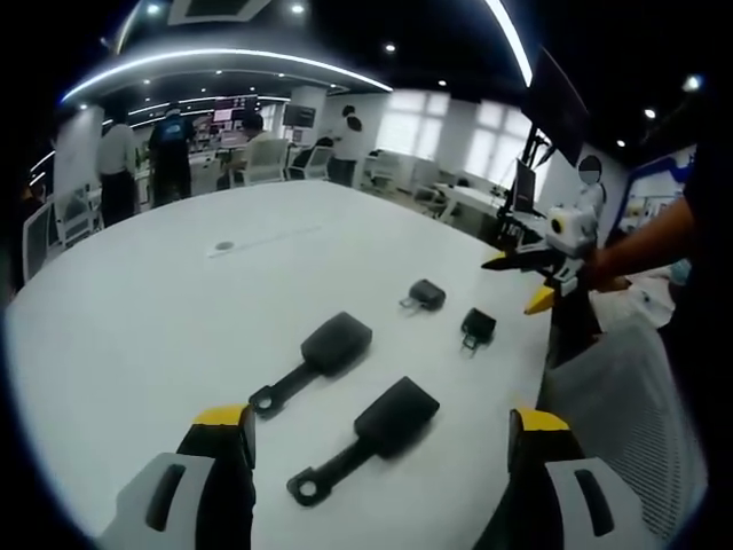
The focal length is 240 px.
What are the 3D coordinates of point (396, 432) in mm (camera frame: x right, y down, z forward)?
(15, 116, 179)

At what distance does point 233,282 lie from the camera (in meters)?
0.334

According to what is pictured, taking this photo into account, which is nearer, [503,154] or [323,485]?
[323,485]

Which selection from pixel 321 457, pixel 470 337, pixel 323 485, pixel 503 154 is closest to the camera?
pixel 323 485

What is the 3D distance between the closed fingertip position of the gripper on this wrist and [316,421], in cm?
11.9

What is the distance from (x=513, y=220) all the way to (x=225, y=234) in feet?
3.213

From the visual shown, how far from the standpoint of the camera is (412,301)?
0.383m

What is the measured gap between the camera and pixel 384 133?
14.416ft

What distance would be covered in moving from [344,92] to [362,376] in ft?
21.888

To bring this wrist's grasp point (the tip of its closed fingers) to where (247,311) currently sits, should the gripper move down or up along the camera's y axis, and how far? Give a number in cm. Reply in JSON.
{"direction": "up", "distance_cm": 3.6}

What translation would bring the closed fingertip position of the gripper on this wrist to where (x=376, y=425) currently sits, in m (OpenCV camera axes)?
(-0.006, 0.052, 0.067)

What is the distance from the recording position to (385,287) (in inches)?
16.03

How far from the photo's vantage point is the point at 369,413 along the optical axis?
0.628 ft

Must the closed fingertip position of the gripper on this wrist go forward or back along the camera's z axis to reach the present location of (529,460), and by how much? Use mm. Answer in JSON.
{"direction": "back", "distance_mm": 59}

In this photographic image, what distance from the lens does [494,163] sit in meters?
3.482

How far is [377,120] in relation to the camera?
435.9 centimetres

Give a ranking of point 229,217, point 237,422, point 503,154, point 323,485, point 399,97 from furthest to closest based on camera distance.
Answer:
point 399,97 > point 503,154 > point 229,217 > point 323,485 > point 237,422

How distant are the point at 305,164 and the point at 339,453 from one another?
3302mm

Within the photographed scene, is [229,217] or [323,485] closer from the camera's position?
[323,485]

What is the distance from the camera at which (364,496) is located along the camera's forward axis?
0.480ft

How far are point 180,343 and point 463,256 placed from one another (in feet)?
2.049

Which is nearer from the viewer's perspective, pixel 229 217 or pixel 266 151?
pixel 229 217

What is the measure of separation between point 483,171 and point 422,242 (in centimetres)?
407.0

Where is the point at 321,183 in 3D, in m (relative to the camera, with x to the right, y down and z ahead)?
(-0.272, -0.519, 1.035)

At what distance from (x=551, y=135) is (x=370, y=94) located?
5.427m

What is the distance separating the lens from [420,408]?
7.85 inches

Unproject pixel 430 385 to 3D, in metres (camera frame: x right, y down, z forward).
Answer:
(0.058, 0.105, 0.259)
